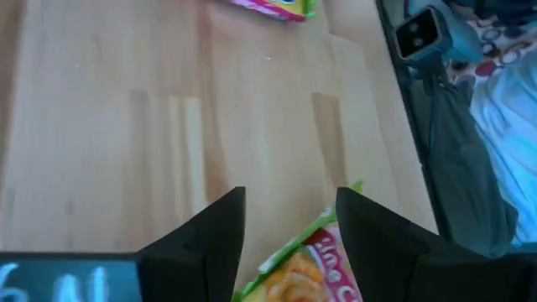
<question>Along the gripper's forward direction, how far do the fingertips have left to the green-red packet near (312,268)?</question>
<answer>1.5 centimetres</answer>
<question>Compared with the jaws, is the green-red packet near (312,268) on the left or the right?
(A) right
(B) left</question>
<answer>A</answer>
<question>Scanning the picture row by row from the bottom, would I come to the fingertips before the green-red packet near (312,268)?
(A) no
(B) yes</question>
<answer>A</answer>
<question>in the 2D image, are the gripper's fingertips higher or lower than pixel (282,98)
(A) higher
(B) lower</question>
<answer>B</answer>
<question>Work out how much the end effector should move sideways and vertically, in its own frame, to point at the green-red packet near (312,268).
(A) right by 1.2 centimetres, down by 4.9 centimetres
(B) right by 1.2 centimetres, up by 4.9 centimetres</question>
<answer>A</answer>
